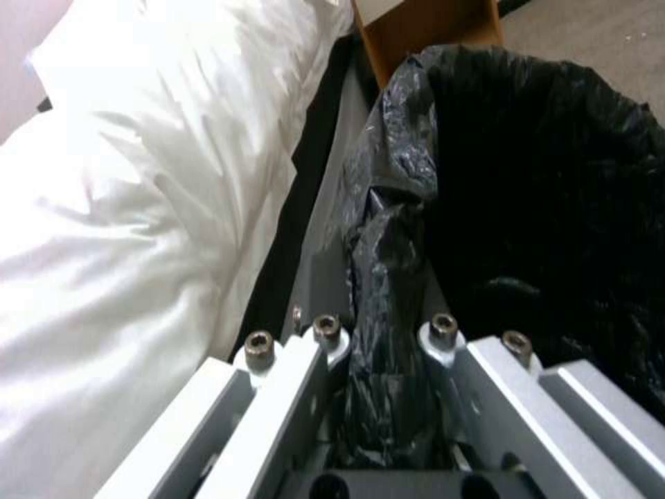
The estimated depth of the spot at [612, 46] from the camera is 87.4 cm.
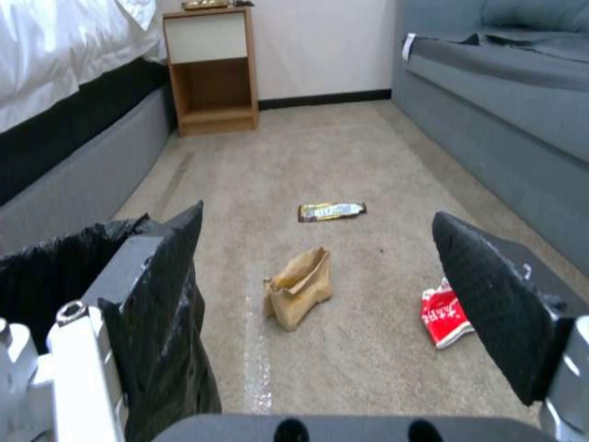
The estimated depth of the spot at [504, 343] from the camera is 9.3 cm.
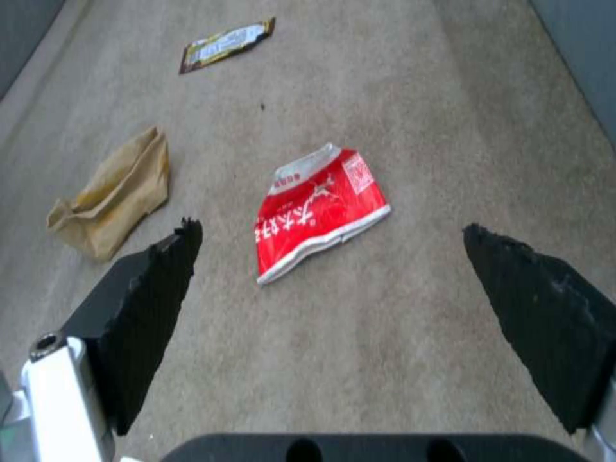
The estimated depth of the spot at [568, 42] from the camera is 37.5 cm.
